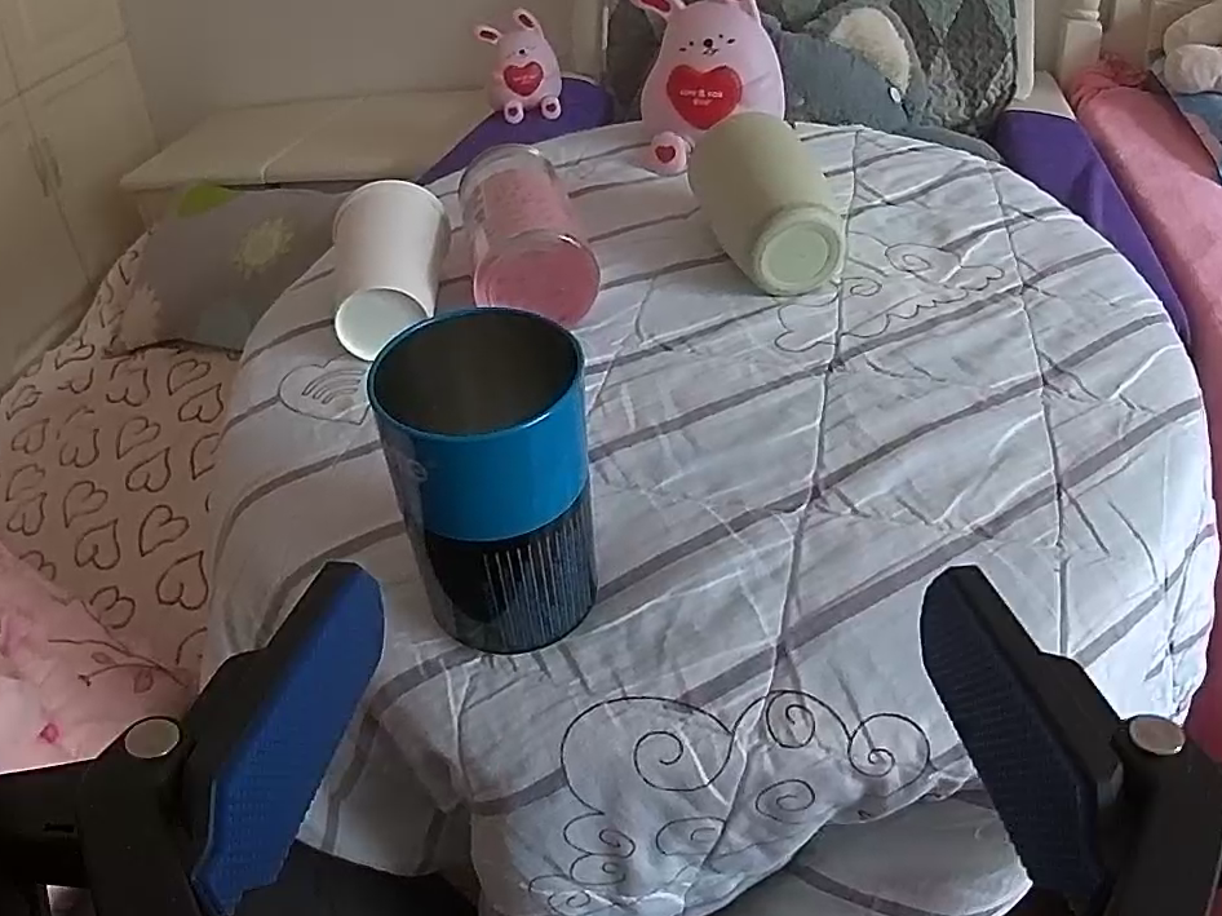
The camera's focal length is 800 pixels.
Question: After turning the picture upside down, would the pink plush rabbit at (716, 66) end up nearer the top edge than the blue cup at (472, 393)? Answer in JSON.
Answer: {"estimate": "no"}

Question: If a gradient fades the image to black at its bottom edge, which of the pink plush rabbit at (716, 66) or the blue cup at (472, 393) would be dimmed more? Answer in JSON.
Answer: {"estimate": "the blue cup"}

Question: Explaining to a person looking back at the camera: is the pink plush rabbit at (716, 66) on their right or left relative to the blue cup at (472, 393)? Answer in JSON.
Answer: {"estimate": "left"}

